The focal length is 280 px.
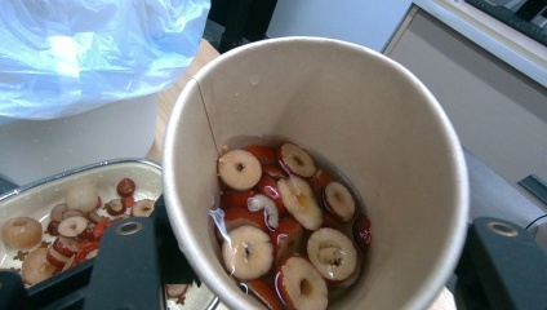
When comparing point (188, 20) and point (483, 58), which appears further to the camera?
point (483, 58)

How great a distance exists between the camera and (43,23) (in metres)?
0.15

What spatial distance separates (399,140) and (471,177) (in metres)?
1.95

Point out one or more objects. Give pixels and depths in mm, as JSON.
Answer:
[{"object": "cup", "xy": [361, 97], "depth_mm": 104}]

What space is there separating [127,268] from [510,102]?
55.20 inches

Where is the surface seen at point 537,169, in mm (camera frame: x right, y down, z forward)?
(1028, 59, 1083)

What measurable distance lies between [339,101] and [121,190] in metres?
0.19

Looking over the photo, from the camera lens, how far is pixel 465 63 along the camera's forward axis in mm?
1130

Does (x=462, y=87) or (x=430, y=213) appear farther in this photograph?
(x=462, y=87)

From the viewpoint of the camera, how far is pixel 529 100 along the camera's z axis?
1.03 metres

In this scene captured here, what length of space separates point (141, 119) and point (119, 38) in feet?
0.45

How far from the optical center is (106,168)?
217 mm

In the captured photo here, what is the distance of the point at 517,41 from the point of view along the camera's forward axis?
1040 millimetres

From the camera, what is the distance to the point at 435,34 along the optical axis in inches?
46.18

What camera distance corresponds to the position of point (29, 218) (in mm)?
187

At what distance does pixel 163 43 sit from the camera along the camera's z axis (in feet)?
0.75

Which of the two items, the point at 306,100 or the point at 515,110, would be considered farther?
the point at 515,110

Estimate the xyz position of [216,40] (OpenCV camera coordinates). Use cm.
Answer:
(-34.0, -68.3, 167.6)
